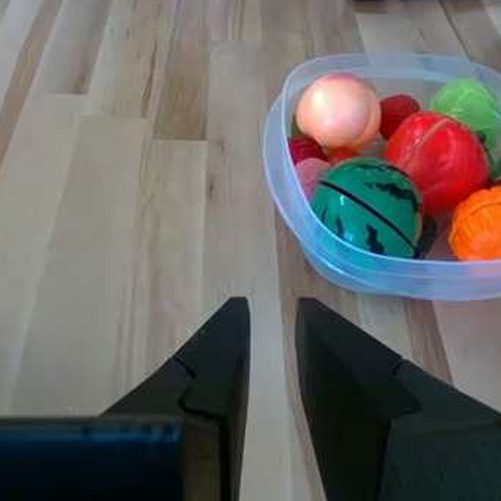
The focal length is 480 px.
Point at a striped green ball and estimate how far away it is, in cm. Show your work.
Location: (367, 212)
Edge pixels: (314, 190), (422, 217)
Size in the image = sqrt((422 - 314)^2 + (217 - 190)^2) = 111 px
Actual size: about 5.7 cm
Distance = focal length * actual size / size in the image = 480 * 5.7 / 111 = 24.6 cm
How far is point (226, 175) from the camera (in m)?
0.318
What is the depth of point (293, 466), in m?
0.220
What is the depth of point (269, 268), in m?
0.279
